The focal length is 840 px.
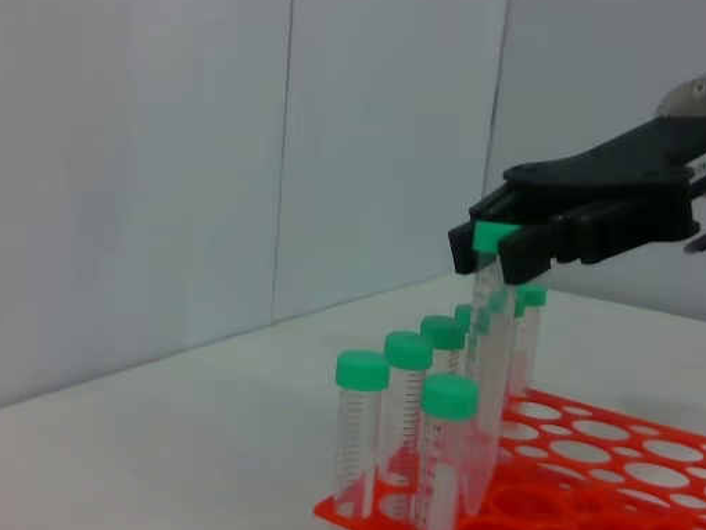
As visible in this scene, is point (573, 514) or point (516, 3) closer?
point (573, 514)

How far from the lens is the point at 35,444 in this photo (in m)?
0.485

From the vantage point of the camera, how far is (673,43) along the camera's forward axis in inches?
34.55

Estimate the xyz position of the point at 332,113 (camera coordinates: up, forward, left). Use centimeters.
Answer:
(13.3, 74.7, 1.8)

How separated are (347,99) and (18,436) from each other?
0.414 metres

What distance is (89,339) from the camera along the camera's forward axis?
0.587 metres

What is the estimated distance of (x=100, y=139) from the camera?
22.00 inches

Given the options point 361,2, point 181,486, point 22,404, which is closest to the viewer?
point 181,486

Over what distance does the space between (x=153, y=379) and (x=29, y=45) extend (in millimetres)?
239

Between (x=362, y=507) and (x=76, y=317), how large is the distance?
312 millimetres

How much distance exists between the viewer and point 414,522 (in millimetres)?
326

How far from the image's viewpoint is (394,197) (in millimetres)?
859

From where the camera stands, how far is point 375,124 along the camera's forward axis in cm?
80.3

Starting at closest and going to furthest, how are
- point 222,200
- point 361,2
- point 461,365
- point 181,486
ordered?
point 461,365 → point 181,486 → point 222,200 → point 361,2

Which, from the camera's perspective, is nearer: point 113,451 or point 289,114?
point 113,451

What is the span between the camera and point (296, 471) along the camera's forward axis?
1.595 feet

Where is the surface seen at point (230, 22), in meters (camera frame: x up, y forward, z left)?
(0.178, 0.629, 0.090)

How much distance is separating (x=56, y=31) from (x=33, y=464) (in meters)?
0.259

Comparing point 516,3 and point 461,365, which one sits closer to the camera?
point 461,365

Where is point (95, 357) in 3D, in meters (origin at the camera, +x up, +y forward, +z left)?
(-0.066, 0.594, 0.184)

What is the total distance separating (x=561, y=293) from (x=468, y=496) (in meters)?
0.642

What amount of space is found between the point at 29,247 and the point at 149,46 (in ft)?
0.518

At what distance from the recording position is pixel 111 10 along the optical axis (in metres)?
0.545
